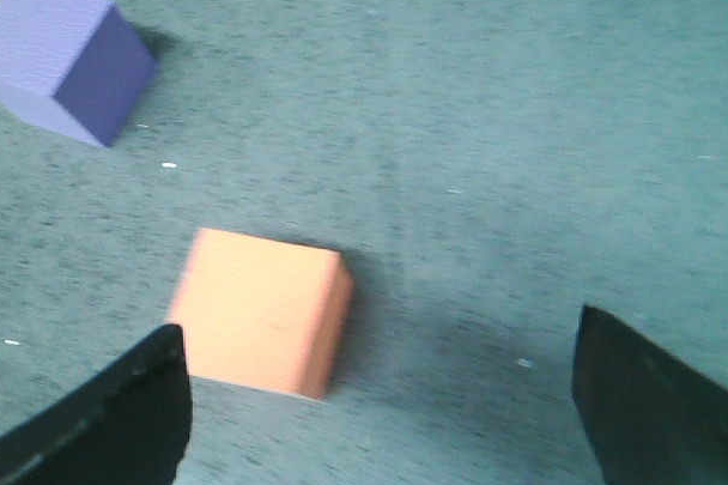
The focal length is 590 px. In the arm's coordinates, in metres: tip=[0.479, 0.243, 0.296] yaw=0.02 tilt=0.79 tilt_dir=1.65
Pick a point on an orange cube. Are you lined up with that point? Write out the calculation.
Orange cube: pixel (261, 309)
Spot straight below the gripper: (409, 424)
Error right in the image ~ -0.056 m
Error up in the image ~ 0.040 m
Image right, in the arm's axes = (cos(yaw), sin(yaw)) = (cos(0.02), sin(0.02)) = (1.000, 0.020)
Image up, in the arm's axes = (-sin(yaw), cos(yaw)) = (-0.020, 1.000)
Move = error right * image right + error up * image up = -0.056 * (1.000, 0.020) + 0.040 * (-0.020, 1.000) = (-0.057, 0.039) m
New position = tip + move = (0.479, 0.243) + (-0.057, 0.039) = (0.422, 0.282) m
Length of the move = sqrt((-0.057)**2 + 0.039**2) = 0.069 m
Lined up (within 0.02 m)? 0.069 >= 0.02, so no
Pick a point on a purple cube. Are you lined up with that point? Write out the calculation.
Purple cube: pixel (71, 58)
Spot straight below the gripper: (409, 424)
Error right in the image ~ -0.154 m
Error up in the image ~ 0.164 m
Image right, in the arm's axes = (cos(yaw), sin(yaw)) = (cos(0.02), sin(0.02)) = (1.000, 0.020)
Image up, in the arm's axes = (-sin(yaw), cos(yaw)) = (-0.020, 1.000)
Move = error right * image right + error up * image up = -0.154 * (1.000, 0.020) + 0.164 * (-0.020, 1.000) = (-0.157, 0.161) m
New position = tip + move = (0.479, 0.243) + (-0.157, 0.161) = (0.322, 0.404) m
Length of the move = sqrt((-0.157)**2 + 0.161**2) = 0.225 m
Lined up (within 0.02 m)? 0.225 >= 0.02, so no
